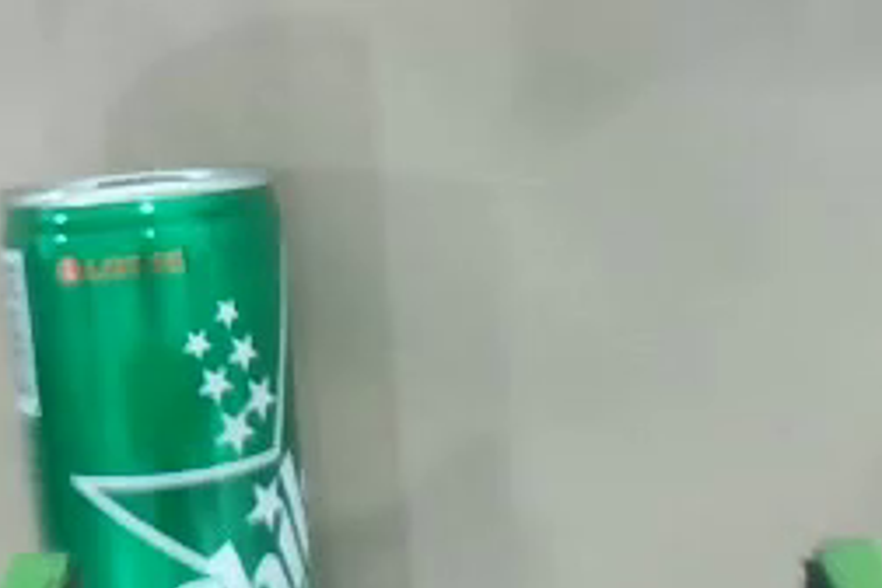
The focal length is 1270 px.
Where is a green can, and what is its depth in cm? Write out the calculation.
Position in the image: (141, 278)
Edges: (47, 537), (305, 512)
Size in the image = sqrt((305 - 47)^2 + (537 - 512)^2) = 259 px
Real size: about 4.7 cm
Distance from the camera = focal length * real size / size in the image = 1270 * 4.7 / 259 = 23.0 cm
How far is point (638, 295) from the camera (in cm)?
24.2
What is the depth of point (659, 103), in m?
0.24
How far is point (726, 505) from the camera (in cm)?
24.3
